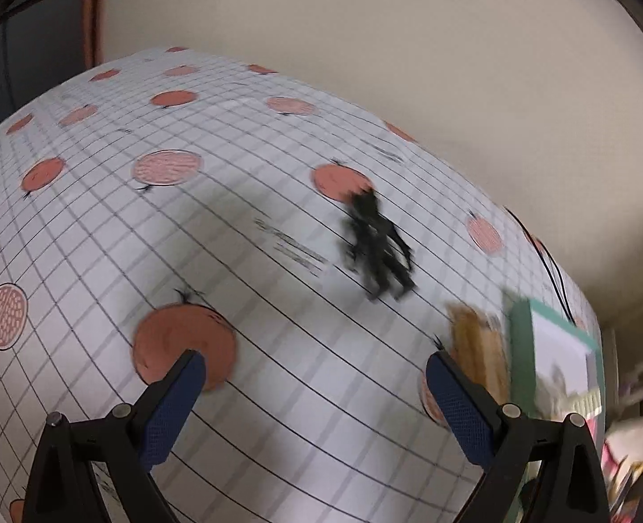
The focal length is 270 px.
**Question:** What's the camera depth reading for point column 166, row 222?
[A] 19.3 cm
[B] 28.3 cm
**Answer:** A

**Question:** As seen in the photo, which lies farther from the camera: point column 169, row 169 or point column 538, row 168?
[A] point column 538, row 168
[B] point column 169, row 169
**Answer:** A

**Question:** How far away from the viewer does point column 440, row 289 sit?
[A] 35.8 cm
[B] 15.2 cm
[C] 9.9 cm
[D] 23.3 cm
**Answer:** D

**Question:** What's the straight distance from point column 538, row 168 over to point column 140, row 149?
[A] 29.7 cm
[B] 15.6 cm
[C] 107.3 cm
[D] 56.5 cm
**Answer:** D

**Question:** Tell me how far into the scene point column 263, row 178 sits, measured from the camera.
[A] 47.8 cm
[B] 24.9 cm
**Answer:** B

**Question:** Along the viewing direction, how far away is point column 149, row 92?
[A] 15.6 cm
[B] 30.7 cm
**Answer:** B

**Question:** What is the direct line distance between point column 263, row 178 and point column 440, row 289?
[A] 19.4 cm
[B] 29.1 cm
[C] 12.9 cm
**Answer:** A

